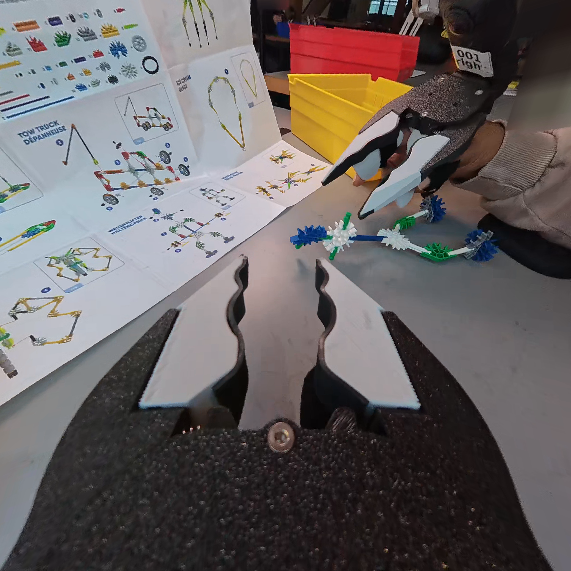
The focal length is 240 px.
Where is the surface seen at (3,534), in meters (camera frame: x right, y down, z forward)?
(-0.142, 0.126, 0.121)

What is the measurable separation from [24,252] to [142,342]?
28.2cm

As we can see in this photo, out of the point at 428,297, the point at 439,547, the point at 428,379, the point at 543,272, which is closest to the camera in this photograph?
the point at 439,547

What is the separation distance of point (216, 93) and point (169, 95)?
82 millimetres

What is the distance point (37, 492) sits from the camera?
0.122 m

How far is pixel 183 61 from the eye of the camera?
31.4 centimetres

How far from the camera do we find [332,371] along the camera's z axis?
0.233ft

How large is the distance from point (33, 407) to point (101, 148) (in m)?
0.282

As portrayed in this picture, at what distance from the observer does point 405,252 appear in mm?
293

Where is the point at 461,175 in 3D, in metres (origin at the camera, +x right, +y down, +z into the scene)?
(0.214, -0.134, 0.291)

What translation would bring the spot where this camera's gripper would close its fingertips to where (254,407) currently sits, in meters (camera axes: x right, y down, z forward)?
(-0.022, 0.100, 0.015)

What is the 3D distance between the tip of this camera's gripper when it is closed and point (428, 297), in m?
0.176

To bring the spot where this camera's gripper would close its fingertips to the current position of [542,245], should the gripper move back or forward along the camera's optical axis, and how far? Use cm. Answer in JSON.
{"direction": "forward", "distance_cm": 13.7}

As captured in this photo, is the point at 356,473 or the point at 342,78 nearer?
the point at 356,473

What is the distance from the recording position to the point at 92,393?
6.4 centimetres

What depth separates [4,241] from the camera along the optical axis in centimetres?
25.1

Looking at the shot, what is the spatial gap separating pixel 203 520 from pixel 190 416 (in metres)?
0.024

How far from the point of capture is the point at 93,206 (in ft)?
0.984

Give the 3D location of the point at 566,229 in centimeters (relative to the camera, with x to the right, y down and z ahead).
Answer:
(31.6, -6.3, 26.9)

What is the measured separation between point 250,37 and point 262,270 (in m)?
0.397

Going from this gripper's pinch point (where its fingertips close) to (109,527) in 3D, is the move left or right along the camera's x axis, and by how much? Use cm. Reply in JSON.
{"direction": "left", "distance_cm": 3.0}

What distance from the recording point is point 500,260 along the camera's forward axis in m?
0.294

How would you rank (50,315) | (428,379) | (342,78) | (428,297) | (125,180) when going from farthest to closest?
(342,78) > (125,180) > (428,297) > (50,315) > (428,379)

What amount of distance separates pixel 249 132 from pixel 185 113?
0.378ft

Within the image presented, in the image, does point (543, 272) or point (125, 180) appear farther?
point (125, 180)

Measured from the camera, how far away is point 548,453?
160 mm
